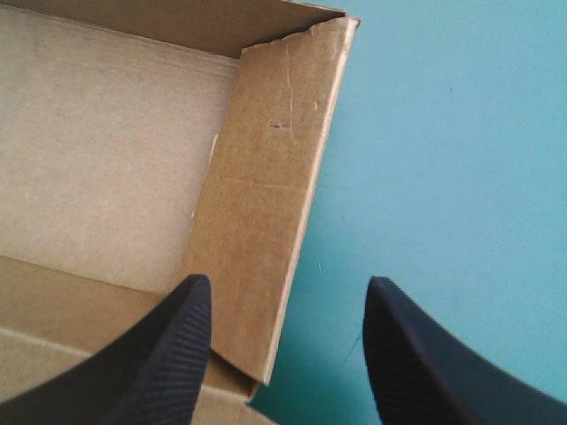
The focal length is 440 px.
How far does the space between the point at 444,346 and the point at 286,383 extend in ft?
0.780

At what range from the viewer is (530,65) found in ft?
1.044

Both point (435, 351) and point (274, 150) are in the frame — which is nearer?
point (435, 351)

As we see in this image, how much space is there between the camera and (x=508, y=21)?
12.70 inches

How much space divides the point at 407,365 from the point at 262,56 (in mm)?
232

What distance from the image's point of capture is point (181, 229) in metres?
0.313

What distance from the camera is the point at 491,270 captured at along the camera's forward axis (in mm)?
302

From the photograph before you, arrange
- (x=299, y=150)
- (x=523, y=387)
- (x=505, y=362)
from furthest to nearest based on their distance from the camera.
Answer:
(x=505, y=362) → (x=299, y=150) → (x=523, y=387)

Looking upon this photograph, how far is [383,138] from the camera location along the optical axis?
31.5 cm

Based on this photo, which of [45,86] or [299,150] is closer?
[299,150]

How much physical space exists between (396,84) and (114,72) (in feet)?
0.681

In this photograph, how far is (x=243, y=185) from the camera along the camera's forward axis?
0.259 m

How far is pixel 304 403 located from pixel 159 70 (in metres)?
0.257

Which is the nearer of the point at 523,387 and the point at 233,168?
the point at 523,387

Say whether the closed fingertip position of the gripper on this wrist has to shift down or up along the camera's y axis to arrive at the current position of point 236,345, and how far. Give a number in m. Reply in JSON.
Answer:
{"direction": "down", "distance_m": 0.045}

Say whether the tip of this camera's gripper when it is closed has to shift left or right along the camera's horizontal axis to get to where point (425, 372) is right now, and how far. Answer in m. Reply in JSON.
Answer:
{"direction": "right", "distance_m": 0.024}

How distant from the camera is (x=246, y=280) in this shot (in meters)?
0.228

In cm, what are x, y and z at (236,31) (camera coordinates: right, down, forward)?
(-2.9, -10.2, 27.9)

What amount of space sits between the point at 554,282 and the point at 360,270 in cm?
13.1

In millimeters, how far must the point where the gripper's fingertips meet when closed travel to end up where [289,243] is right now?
86

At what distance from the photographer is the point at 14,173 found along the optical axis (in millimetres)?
321

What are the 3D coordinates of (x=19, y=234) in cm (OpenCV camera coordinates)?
(-18.8, 3.0, 31.6)

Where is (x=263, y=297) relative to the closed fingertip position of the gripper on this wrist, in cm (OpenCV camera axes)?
(-1.1, 1.9, 9.0)

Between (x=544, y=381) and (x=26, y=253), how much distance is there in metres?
0.366

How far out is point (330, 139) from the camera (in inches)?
12.48

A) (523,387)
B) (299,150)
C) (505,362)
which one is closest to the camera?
(523,387)

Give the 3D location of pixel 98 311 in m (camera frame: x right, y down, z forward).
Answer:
(-0.106, 0.069, 0.255)
